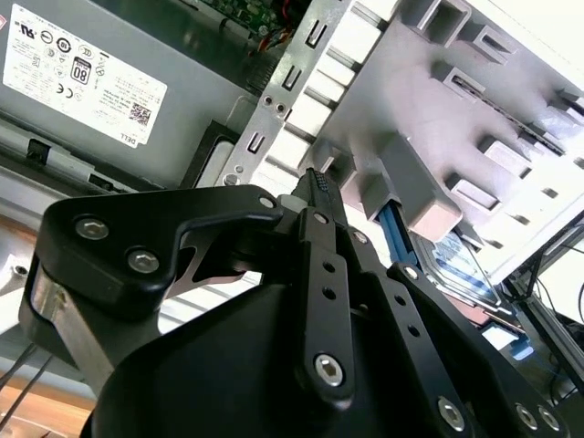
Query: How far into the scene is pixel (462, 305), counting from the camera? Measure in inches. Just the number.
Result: 10.4
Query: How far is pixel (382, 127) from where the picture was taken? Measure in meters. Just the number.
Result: 0.349
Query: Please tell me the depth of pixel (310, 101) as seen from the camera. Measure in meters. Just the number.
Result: 0.343
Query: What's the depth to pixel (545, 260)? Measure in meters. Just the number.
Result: 1.302
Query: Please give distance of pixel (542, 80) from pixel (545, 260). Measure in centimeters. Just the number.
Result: 123.8
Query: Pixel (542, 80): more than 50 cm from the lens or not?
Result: No.
